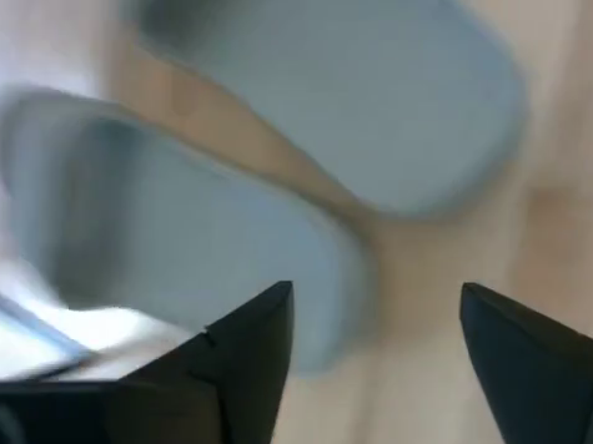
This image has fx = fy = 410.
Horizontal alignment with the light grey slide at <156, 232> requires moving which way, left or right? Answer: Easy: left.
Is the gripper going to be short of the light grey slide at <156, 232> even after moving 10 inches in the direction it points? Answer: Nope.
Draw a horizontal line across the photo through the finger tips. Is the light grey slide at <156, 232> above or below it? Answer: The light grey slide at <156, 232> appears above the finger tips in the photo.
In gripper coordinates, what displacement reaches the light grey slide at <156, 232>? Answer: Move the gripper 4.7 inches to the left, 1.1 inches down and 4.9 inches forward.
